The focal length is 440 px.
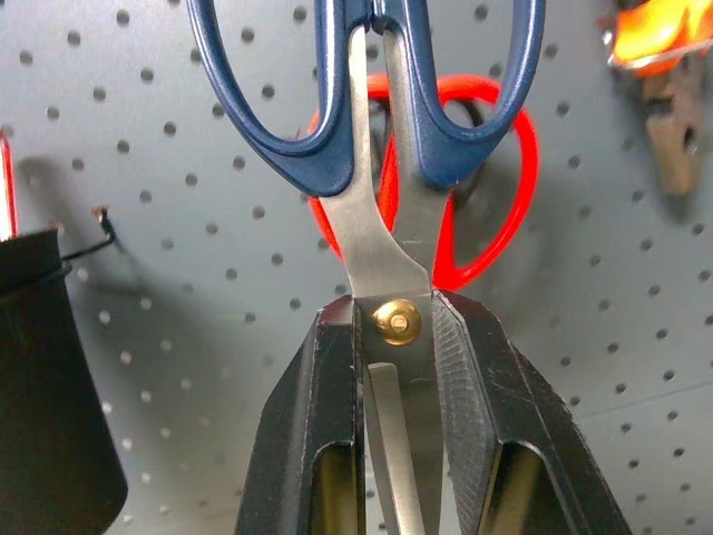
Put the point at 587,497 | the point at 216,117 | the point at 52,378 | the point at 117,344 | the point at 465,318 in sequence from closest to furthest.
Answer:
the point at 587,497
the point at 465,318
the point at 52,378
the point at 216,117
the point at 117,344

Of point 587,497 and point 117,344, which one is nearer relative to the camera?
point 587,497

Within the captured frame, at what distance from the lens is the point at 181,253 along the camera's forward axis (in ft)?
0.770

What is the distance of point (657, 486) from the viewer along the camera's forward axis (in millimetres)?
268

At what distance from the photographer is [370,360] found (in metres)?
0.099

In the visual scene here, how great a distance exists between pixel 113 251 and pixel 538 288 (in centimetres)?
22.8

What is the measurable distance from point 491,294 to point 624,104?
110 millimetres

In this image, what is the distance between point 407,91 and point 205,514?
30.5cm

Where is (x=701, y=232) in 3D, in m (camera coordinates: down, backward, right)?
(-0.019, -0.220, 0.178)

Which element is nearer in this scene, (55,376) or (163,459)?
(55,376)

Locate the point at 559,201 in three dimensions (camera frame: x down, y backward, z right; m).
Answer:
(-0.034, -0.218, 0.104)

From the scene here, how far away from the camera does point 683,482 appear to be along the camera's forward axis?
0.266 metres

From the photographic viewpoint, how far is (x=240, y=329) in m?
0.246

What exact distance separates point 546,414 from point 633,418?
24.5 cm

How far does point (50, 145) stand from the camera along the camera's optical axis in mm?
222

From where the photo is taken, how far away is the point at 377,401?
100 millimetres

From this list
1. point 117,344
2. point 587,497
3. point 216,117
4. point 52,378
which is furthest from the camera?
point 117,344

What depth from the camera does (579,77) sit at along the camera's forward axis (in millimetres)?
201

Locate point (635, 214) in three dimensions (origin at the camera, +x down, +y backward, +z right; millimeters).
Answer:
(-27, -219, 143)

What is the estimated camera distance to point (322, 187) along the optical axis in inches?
3.52

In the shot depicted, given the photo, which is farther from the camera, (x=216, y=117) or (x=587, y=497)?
(x=216, y=117)

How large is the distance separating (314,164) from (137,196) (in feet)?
0.571

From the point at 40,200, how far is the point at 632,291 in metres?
0.317
